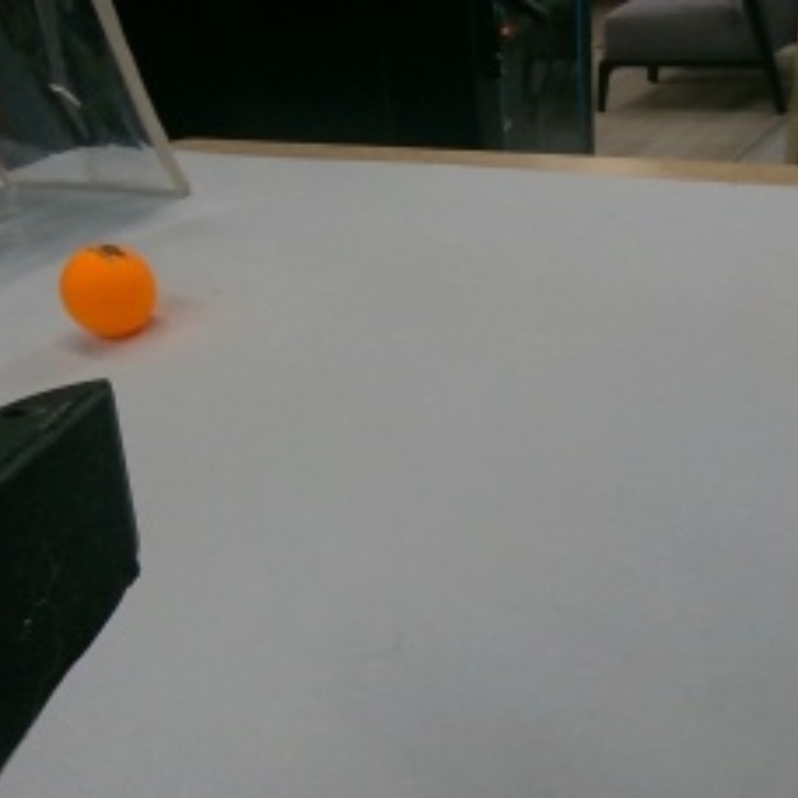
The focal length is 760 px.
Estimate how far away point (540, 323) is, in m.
0.298
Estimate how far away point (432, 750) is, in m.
0.153
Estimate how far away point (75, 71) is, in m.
0.497
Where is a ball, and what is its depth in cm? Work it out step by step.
Position in the image: (106, 292)
Edge pixels: (61, 292), (155, 292)
Span in the image = 155 - 61 = 94 px
Physical span ≈ 3.9 cm
Depth = focal length × physical span / span in the image = 760 × 3.9 / 94 = 31.5 cm
